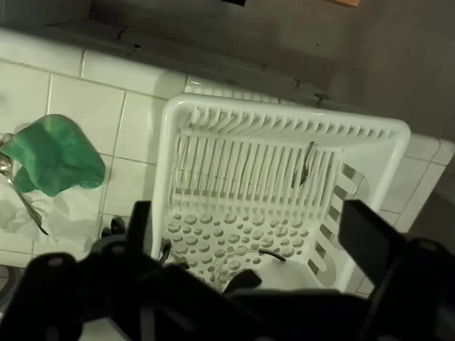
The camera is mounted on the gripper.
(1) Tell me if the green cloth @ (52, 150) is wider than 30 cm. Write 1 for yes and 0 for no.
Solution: 0
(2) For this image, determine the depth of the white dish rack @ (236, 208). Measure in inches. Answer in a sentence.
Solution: Relative to the camera, the white dish rack @ (236, 208) sits at a depth of 24.7 in.
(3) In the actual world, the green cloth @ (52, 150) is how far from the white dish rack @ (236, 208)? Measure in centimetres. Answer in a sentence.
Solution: The estimated distance from the white dish rack @ (236, 208) to the green cloth @ (52, 150) is 32.4 cm.
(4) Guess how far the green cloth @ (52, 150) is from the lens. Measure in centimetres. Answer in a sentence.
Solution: From the viewpoint of this photo, the green cloth @ (52, 150) is 55.5 cm away.
